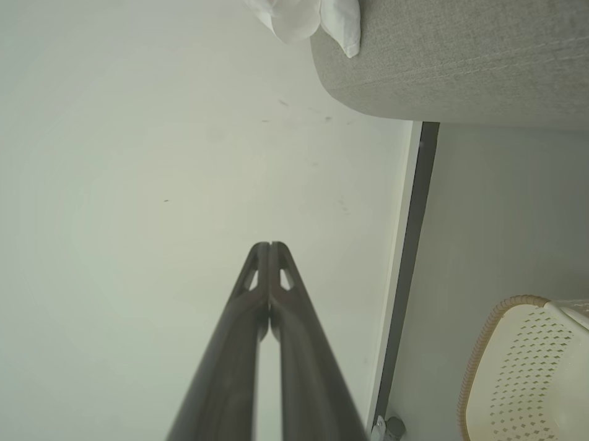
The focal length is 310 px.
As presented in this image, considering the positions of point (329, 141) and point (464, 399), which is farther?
point (329, 141)

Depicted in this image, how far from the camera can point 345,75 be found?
1.137 feet

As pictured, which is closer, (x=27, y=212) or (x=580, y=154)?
(x=580, y=154)

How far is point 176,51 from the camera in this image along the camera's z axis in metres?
0.542

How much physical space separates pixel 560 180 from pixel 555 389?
0.326 meters

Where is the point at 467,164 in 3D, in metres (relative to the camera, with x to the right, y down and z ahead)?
(0.343, -0.111, 0.618)

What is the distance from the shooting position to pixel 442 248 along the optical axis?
27.59 inches

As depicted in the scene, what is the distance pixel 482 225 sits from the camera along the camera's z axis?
58.7 centimetres

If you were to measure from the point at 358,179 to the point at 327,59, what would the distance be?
35.2cm

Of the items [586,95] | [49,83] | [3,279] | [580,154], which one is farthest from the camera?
[3,279]

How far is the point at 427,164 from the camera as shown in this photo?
70.4 cm

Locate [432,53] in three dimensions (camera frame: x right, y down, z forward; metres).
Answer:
(0.091, -0.111, 0.209)

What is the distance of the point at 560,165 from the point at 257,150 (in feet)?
1.643

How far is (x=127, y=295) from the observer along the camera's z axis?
0.686 metres

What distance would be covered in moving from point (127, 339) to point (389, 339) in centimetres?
72.4

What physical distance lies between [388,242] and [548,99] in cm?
61.6

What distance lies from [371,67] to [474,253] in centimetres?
48.0

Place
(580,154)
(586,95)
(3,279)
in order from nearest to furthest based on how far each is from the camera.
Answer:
(586,95) → (580,154) → (3,279)

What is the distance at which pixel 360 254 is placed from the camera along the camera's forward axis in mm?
761

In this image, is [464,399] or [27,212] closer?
[464,399]

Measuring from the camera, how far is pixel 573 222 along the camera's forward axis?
16.84 inches

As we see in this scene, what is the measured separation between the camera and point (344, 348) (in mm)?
862

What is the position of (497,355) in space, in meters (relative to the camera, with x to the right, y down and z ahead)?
(0.282, 0.189, 0.411)
